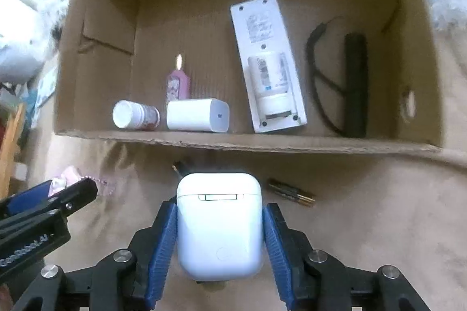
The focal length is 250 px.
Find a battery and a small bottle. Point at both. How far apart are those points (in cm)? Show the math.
Battery: at (290, 192), depth ≈ 18.8 cm
Small bottle: at (270, 84), depth ≈ 17.6 cm
Difference across the image ≈ 8.3 cm
Depth difference = 18.8 − 17.6 = 1.2 cm
Distance = √(difference across the image² + depth difference²) = √(8.3² + 1.2²) = 8.4 cm
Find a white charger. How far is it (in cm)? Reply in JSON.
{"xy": [198, 121], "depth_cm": 20.1}
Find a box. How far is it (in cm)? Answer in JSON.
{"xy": [264, 145], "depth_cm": 12.1}
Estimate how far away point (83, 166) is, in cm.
28.4
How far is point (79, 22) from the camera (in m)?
0.197
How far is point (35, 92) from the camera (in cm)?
136.8
